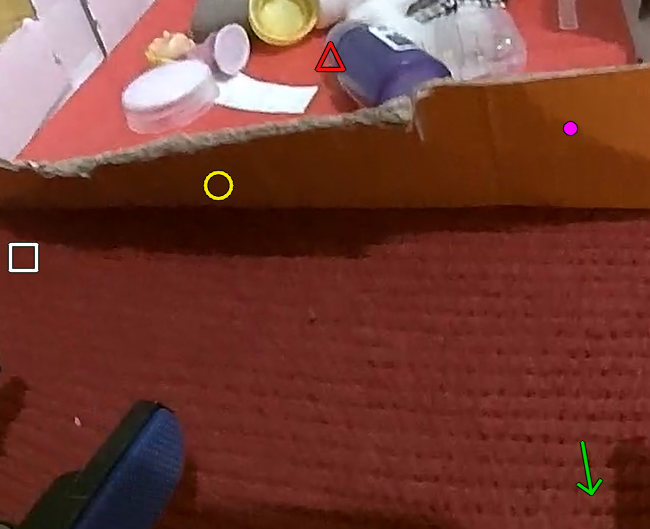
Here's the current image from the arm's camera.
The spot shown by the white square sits 217mm from the camera.
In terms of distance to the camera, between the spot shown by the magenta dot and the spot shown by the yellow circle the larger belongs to the spot shown by the yellow circle.
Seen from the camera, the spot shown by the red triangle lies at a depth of 212mm.
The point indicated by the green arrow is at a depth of 115mm.
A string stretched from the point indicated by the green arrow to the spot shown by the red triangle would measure 166mm.
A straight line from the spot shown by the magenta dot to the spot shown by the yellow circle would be 97mm long.
